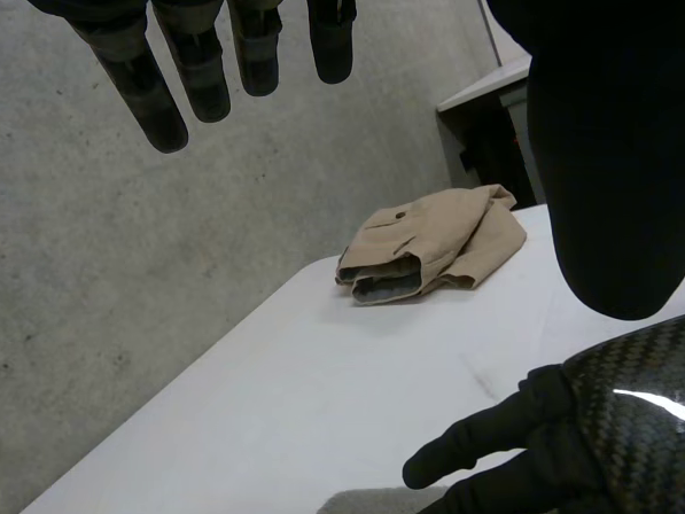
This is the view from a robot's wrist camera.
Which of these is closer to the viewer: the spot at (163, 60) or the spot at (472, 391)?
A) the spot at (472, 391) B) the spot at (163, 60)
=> A) the spot at (472, 391)
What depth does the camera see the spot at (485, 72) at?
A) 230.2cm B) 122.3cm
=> A) 230.2cm
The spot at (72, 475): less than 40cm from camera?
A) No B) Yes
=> A) No
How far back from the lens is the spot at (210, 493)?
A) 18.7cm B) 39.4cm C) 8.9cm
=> B) 39.4cm
